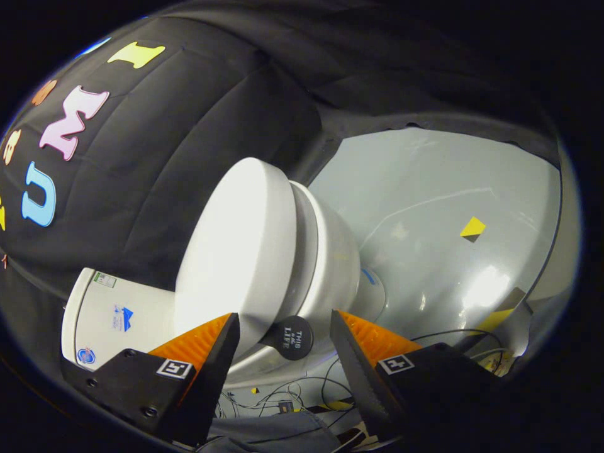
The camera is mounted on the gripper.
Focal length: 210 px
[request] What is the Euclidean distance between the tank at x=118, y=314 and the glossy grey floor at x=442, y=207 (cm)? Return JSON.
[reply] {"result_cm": 70.7}
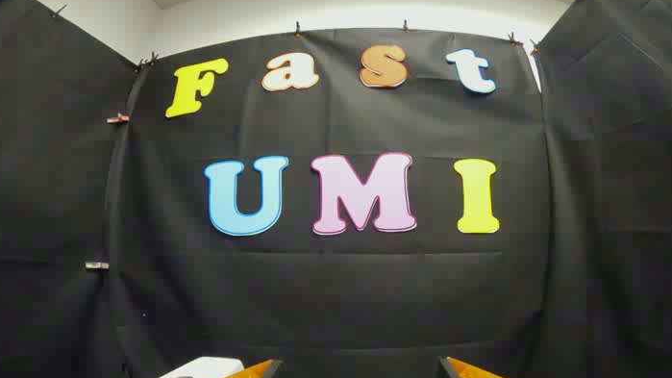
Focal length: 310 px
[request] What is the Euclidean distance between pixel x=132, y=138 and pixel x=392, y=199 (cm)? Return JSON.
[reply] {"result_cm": 117.8}
